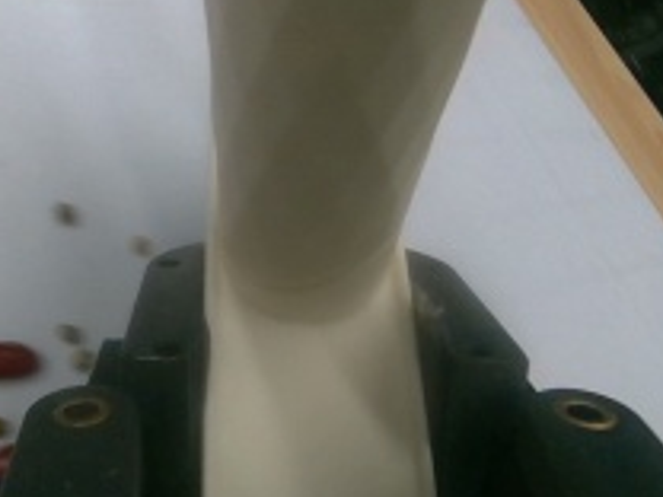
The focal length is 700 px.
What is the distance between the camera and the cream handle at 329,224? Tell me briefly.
The cream handle at 329,224 sits 8.8 cm from the camera.

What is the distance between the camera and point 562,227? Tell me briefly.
Point 562,227 sits 26.0 cm from the camera.

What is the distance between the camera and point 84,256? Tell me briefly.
Point 84,256 sits 15.7 cm from the camera.

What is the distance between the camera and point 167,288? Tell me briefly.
Point 167,288 sits 9.4 cm from the camera.

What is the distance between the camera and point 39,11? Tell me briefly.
Point 39,11 sits 18.9 cm from the camera.

